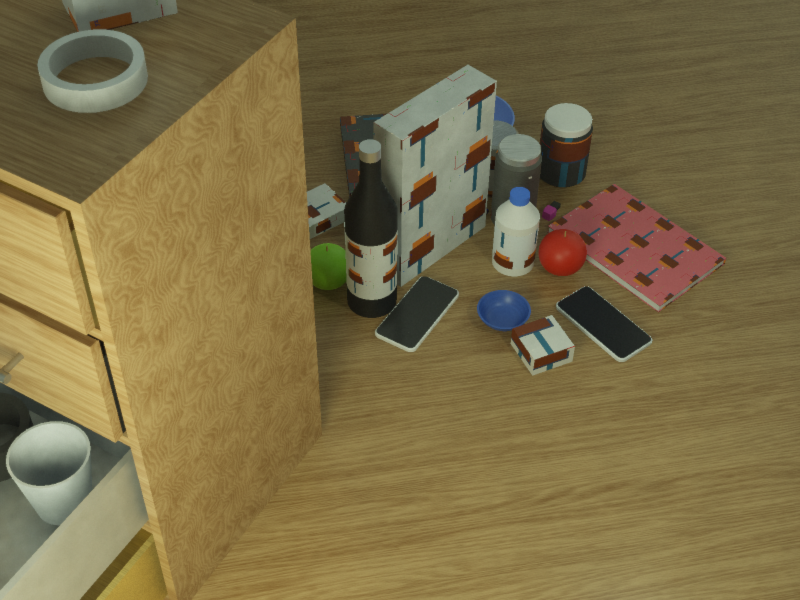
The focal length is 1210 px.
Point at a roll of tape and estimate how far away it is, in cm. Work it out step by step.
Position in the image: (95, 92)
Edge pixels: (41, 79), (145, 62)
Size in the image = √((145 - 41)² + (79 - 62)²) = 105 px
Real size ≈ 9.3 cm
Depth = focal length · real size / size in the image = 1210 · 9.3 / 105 = 107.2 cm
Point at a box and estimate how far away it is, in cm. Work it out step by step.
Position in the image: (542, 345)
Edge pixels: (517, 353), (567, 336)
Size in the image = √((567 - 517)² + (353 - 336)²) = 53 px
Real size ≈ 7.7 cm
Depth = focal length · real size / size in the image = 1210 · 7.7 / 53 = 175.8 cm
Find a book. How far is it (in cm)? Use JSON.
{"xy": [640, 247], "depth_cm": 192.0}
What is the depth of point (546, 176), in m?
2.030
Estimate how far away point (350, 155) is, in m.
2.062
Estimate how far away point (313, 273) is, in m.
1.829
